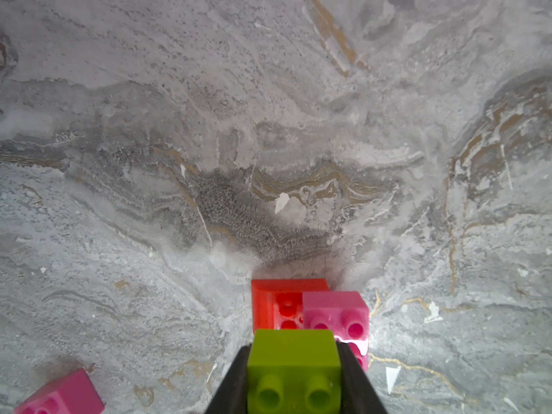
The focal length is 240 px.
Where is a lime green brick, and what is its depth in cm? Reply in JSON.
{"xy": [293, 362], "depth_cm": 7.4}
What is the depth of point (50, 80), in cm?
13.7
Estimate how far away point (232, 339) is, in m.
0.156
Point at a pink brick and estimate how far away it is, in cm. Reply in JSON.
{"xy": [336, 312], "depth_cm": 11.4}
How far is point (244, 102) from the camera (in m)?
0.138
